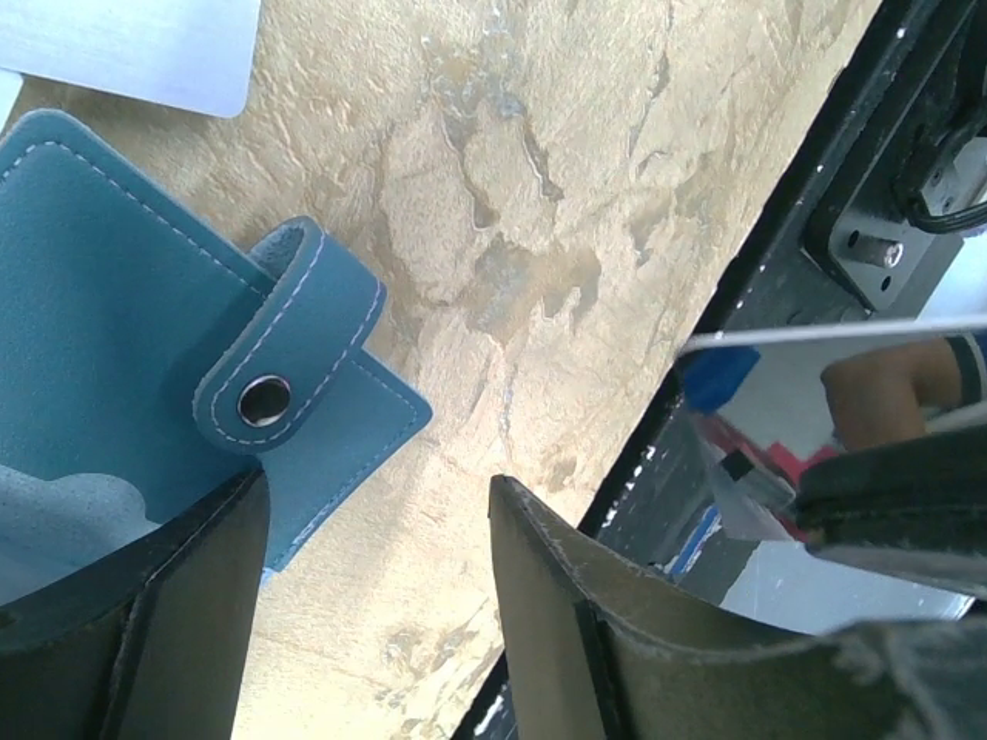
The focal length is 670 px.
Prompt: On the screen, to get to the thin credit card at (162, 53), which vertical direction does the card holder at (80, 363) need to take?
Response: up

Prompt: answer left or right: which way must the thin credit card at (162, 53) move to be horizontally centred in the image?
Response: right

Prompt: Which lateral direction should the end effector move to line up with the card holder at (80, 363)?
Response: left

